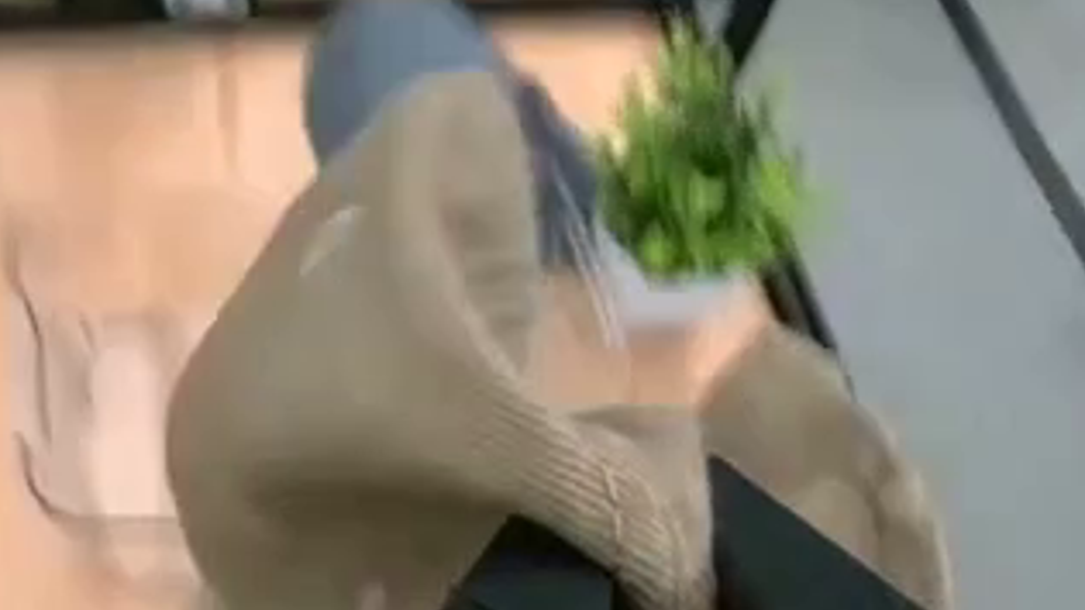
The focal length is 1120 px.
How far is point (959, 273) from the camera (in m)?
1.85
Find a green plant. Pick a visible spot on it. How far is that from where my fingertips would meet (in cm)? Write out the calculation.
Where the fingertips would meet: at (632, 507), depth ≈ 10.9 cm
Green plant: at (700, 170), depth ≈ 53.2 cm
Forward = object depth - fingertip depth = 53.2 - 10.9 = 42.3 cm
Right of the fingertips ≈ 7.4 cm
Down from the fingertips ≈ -8.9 cm
Distance = √(forward² + right² + down²) = √(42.3² + 7.4² + (-8.9)²) = 43.9 cm
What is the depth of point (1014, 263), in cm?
188.7
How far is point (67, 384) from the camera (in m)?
0.56
